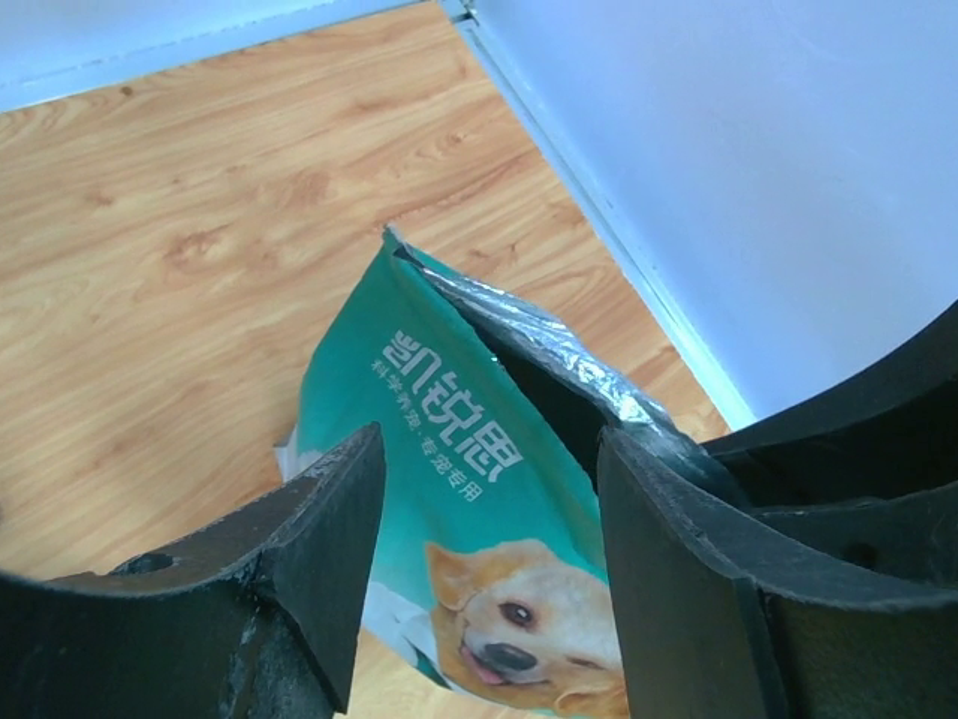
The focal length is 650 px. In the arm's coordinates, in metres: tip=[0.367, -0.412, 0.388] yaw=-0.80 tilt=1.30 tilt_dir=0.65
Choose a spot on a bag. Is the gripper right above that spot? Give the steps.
Bag: pixel (446, 363)
Going straight down, the gripper lands at: (285, 566)
Offset right in the image: about -0.001 m
Offset up in the image: about 0.029 m
Image right, in the arm's axes = (cos(yaw), sin(yaw)) = (cos(-0.80), sin(-0.80)) = (0.697, -0.717)
Image up, in the arm's axes = (-sin(yaw), cos(yaw)) = (0.717, 0.697)
Move = offset right * image right + offset up * image up = -0.001 * (0.697, -0.717) + 0.029 * (0.717, 0.697) = (0.020, 0.021) m
New position = tip + move = (0.367, -0.412) + (0.020, 0.021) = (0.387, -0.391) m
Length of the move = sqrt(0.020^2 + 0.021^2) = 0.029 m
Lined up (within 0.02 m)? 0.029 >= 0.02, so no
